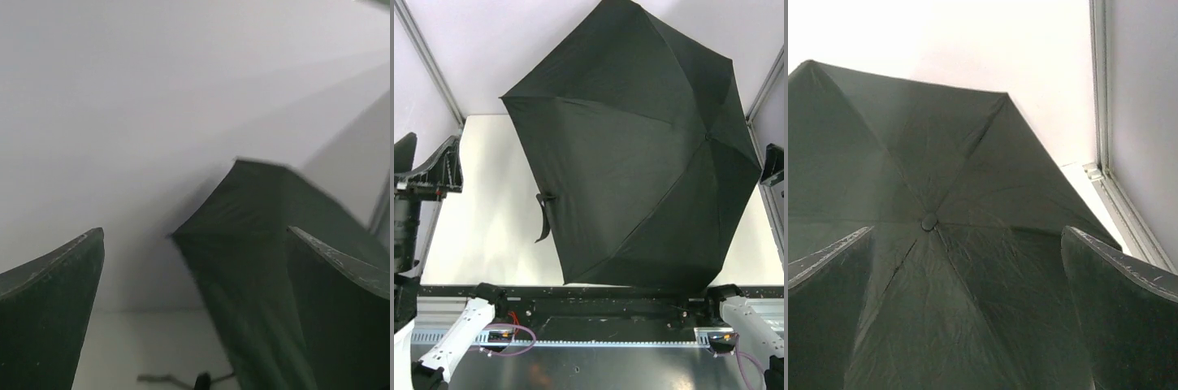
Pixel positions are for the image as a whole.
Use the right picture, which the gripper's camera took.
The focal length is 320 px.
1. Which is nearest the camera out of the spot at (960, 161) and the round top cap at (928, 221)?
It looks like the round top cap at (928, 221) is nearer.
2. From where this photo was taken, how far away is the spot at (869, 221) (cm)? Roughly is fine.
Approximately 34 cm.
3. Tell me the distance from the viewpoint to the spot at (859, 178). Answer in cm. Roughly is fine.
Roughly 37 cm from the viewpoint.
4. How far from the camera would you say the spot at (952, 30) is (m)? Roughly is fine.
Looks like 0.66 m.
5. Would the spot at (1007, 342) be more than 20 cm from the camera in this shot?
yes
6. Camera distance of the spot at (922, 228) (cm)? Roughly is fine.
36 cm from the camera.
